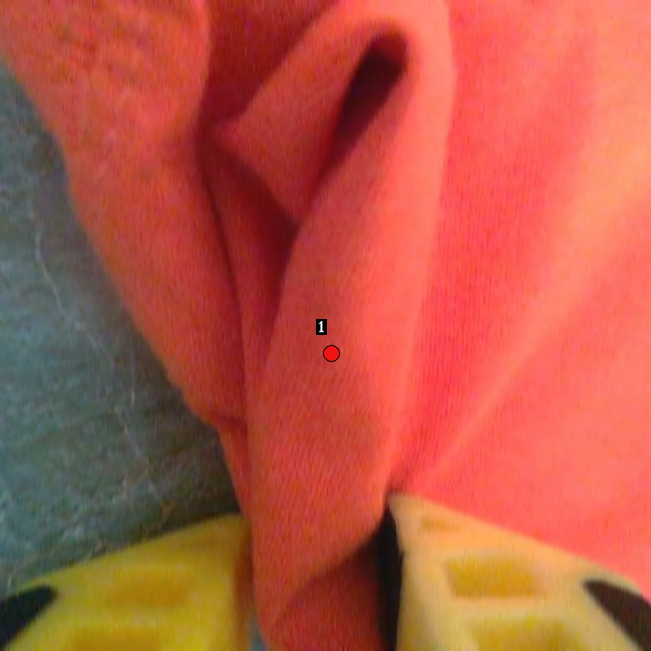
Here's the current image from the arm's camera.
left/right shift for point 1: 2 mm to the right
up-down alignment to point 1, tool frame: 36 mm up
